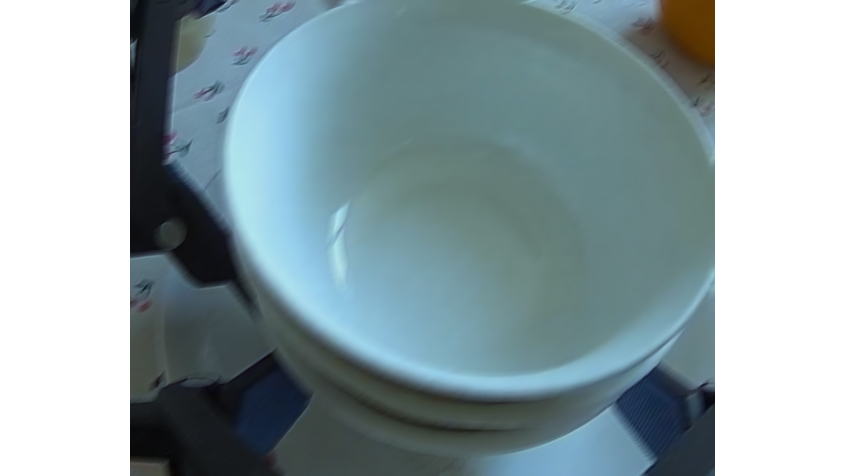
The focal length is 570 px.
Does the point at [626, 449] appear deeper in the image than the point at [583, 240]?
yes
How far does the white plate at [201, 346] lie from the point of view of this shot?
7.5 in
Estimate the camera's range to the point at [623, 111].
5.1 in
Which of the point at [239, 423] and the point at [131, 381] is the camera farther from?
the point at [131, 381]
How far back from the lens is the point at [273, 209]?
4.6 in
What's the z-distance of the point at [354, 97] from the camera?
5.3 in
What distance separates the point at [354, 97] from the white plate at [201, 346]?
4.3 in
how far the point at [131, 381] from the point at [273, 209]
4.9 in
